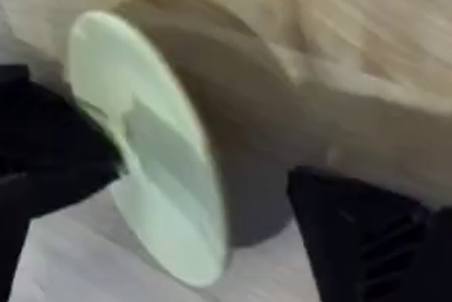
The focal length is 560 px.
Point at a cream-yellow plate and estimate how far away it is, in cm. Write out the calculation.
Pixel: (127, 91)
Edges: (100, 12), (206, 284)
Apparent size = √((206 − 100)² + (284 − 12)²) = 292 px
True size ≈ 11.0 cm
Distance from the camera = focal length × true size / apparent size = 560 × 11.0 / 292 = 21.1 cm
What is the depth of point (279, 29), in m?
0.189
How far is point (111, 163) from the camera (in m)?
0.244
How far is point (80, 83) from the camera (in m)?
0.247
